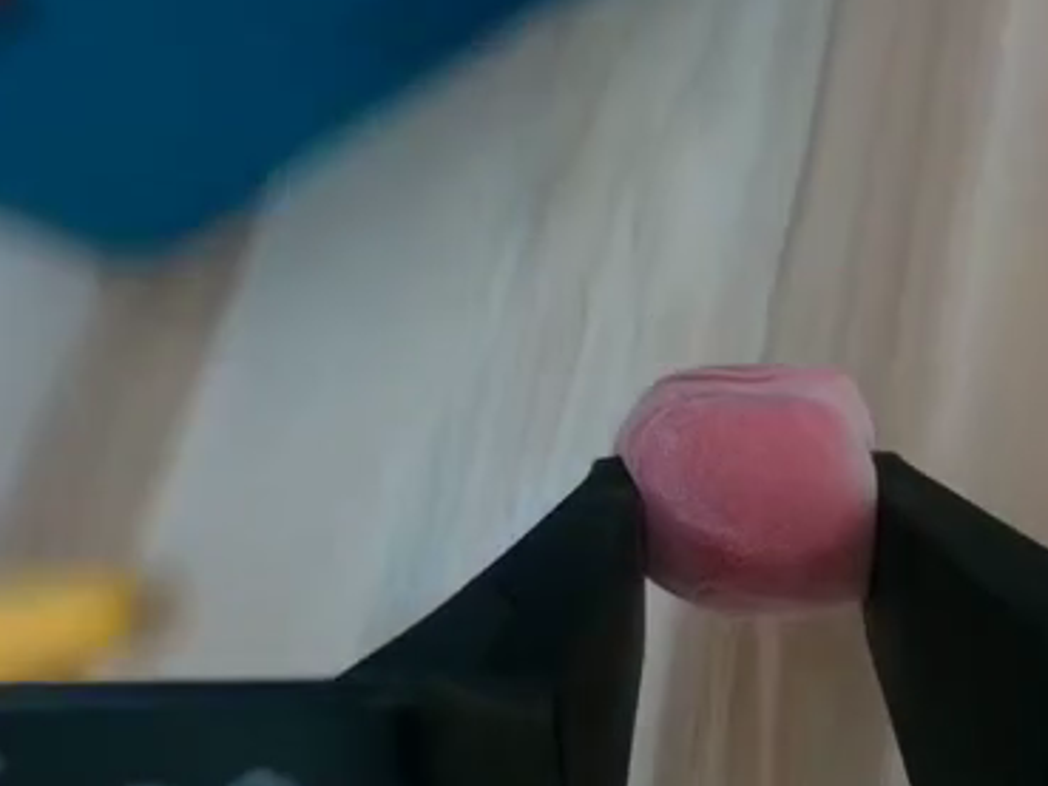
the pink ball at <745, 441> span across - 24 mm.
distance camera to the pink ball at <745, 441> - 97 mm.
